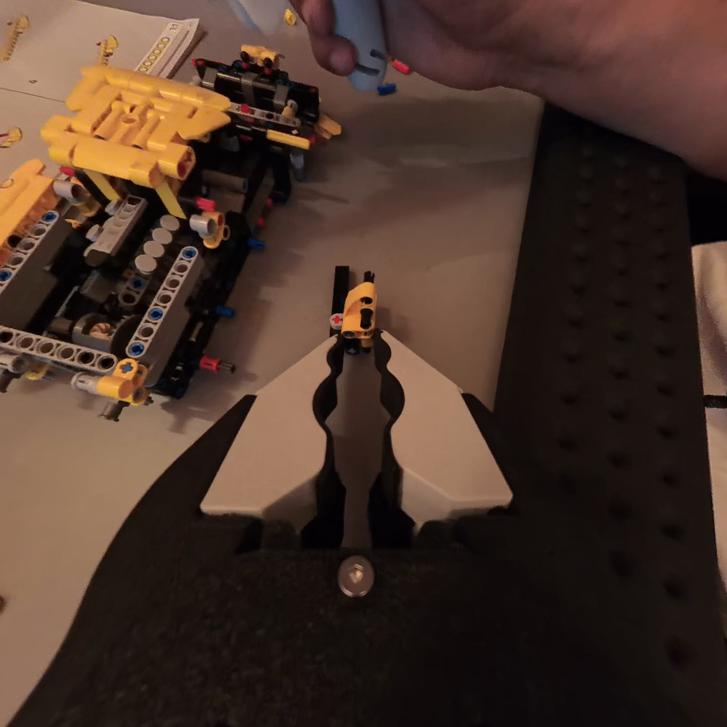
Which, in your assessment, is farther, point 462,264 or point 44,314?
point 462,264

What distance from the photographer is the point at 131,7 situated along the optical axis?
0.880 ft

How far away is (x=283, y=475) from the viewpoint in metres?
0.070

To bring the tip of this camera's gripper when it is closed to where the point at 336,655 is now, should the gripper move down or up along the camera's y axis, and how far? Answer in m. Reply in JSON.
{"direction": "down", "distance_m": 0.054}

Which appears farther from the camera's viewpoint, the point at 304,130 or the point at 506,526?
the point at 304,130

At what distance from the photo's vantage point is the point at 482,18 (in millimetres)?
151

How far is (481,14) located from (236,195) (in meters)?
0.153

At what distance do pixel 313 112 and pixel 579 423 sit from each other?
0.256m

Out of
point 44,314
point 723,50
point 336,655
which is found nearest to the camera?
point 336,655

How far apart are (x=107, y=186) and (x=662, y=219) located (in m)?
0.306

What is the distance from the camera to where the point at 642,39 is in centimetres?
16.1

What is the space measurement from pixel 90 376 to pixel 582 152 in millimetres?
310

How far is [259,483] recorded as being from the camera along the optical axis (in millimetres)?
68

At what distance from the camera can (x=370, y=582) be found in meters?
0.052

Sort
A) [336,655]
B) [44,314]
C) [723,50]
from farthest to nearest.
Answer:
[723,50]
[44,314]
[336,655]

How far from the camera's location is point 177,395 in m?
0.148

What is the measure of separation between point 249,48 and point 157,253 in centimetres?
17.4

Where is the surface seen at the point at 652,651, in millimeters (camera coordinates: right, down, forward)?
(107, 106, 112)

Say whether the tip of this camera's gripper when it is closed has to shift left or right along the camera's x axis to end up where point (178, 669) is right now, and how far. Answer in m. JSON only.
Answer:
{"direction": "left", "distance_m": 0.025}

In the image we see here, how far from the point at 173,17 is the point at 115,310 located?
0.304m

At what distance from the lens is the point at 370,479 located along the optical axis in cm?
14.7

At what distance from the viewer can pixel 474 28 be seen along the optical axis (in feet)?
0.513

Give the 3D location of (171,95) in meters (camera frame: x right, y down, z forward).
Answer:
(-0.086, -0.121, 0.137)

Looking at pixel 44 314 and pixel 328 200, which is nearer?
pixel 44 314

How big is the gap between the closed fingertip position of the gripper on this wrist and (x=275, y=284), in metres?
0.068

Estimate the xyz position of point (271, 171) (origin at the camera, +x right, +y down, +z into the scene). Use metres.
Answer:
(-0.060, -0.126, 0.199)

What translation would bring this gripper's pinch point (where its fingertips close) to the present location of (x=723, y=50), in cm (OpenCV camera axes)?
(19.5, -15.5, 1.3)
